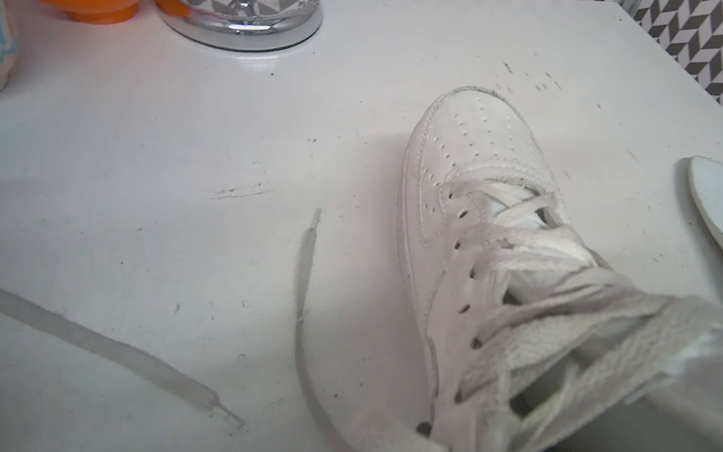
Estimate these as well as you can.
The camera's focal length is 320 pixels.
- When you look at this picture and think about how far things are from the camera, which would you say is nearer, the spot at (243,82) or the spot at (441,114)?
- The spot at (441,114)
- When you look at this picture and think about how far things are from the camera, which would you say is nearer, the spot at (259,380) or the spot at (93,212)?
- The spot at (259,380)
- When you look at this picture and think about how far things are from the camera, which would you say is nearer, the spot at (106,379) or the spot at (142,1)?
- The spot at (106,379)
